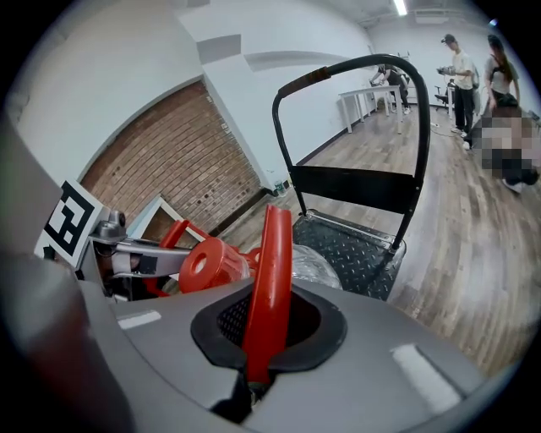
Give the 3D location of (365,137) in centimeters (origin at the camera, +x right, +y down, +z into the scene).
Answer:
(143.9, -118.8, 151.8)

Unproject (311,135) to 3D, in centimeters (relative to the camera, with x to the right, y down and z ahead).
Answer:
(55.4, -111.1, 158.3)

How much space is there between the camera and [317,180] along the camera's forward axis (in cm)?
47.5

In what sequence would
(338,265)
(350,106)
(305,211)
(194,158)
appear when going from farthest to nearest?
(350,106) → (194,158) → (305,211) → (338,265)

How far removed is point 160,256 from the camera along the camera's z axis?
0.104m

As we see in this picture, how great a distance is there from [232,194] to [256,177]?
0.336m

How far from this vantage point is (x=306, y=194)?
1196mm

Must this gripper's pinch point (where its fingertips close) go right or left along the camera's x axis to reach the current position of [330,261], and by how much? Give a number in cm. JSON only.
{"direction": "right", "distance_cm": 26.4}

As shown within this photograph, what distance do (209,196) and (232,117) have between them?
0.763 meters

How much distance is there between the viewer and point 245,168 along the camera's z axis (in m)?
1.293

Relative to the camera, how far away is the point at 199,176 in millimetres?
1069

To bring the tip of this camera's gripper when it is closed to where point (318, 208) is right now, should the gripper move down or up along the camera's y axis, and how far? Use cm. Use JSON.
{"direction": "up", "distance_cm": 10.2}

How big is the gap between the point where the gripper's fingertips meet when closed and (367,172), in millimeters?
387

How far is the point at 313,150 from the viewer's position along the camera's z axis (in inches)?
66.49

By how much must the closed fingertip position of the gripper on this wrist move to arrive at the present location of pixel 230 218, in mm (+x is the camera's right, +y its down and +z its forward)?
(-463, -6, 1274)

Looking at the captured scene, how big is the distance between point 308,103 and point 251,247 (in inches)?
76.31

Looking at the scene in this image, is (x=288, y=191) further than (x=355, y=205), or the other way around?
(x=288, y=191)

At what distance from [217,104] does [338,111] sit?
1.988 metres

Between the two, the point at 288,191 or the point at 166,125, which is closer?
the point at 166,125

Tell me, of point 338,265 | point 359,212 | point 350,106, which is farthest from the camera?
point 350,106

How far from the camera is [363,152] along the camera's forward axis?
1.279 m

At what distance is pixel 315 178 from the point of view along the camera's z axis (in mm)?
474

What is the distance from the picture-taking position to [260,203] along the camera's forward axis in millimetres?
1433

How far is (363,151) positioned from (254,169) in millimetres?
1357

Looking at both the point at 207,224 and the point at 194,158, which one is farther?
the point at 207,224

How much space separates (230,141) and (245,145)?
17.8 cm

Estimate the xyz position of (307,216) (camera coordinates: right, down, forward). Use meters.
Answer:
(0.204, 0.015, 0.723)
